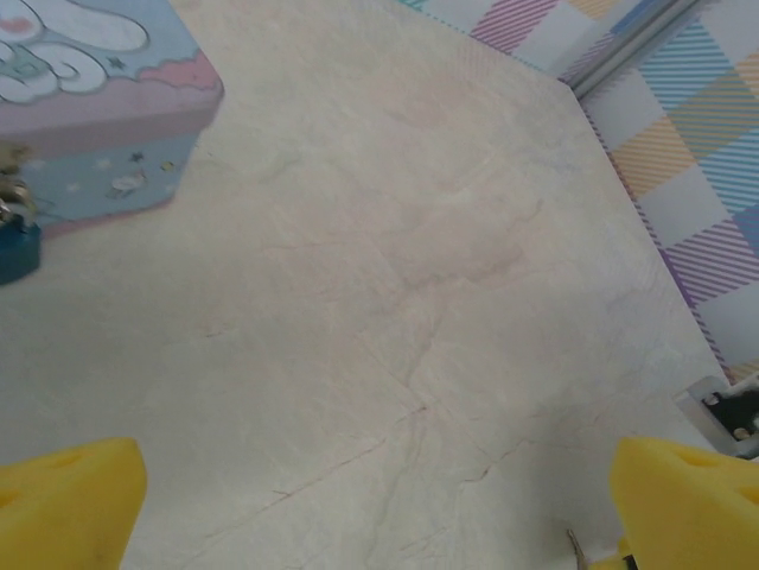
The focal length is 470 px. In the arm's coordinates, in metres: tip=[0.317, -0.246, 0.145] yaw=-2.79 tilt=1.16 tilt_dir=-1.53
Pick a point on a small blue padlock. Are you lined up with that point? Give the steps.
Small blue padlock: pixel (19, 232)
Going straight down, the gripper lands at: (188, 533)
Offset right in the picture: about -0.089 m
Offset up in the picture: about 0.087 m
Picture right, in the arm's axes = (cos(yaw), sin(yaw)) = (cos(-2.79), sin(-2.79)) = (-0.939, -0.344)
Picture up, in the arm's axes = (-sin(yaw), cos(yaw)) = (0.344, -0.939)
Move = offset right * picture right + offset up * picture up = -0.089 * (-0.939, -0.344) + 0.087 * (0.344, -0.939) = (0.113, -0.051) m
Goal = tip + move = (0.317, -0.246) + (0.113, -0.051) = (0.430, -0.297) m
Length of the move = sqrt(0.113^2 + (-0.051)^2) = 0.124 m
Lined up (within 0.02 m)? 0.124 >= 0.02, so no
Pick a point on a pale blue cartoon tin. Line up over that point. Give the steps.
Pale blue cartoon tin: pixel (112, 92)
Going straight down, the gripper lands at: (188, 533)
Offset right in the picture: about -0.076 m
Offset up in the picture: about 0.121 m
Picture right, in the arm's axes = (cos(yaw), sin(yaw)) = (cos(-2.79), sin(-2.79)) = (-0.939, -0.344)
Picture up, in the arm's axes = (-sin(yaw), cos(yaw)) = (0.344, -0.939)
Move = offset right * picture right + offset up * picture up = -0.076 * (-0.939, -0.344) + 0.121 * (0.344, -0.939) = (0.113, -0.087) m
Goal = tip + move = (0.317, -0.246) + (0.113, -0.087) = (0.430, -0.333) m
Length of the move = sqrt(0.113^2 + (-0.087)^2) = 0.143 m
Lined up before moving (within 0.02 m)? 0.143 >= 0.02, so no
